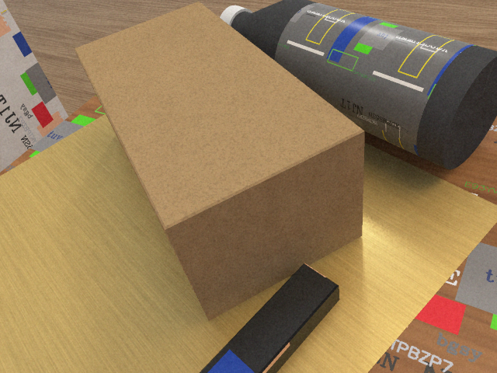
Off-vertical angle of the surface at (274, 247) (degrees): 0
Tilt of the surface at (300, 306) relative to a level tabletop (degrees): 0
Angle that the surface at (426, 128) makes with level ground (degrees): 79
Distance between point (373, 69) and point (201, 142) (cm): 10.9
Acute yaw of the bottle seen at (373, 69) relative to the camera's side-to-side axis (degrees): 48
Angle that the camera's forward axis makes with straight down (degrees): 45
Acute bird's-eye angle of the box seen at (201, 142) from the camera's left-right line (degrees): 63
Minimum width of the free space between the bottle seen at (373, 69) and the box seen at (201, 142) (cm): 1.6
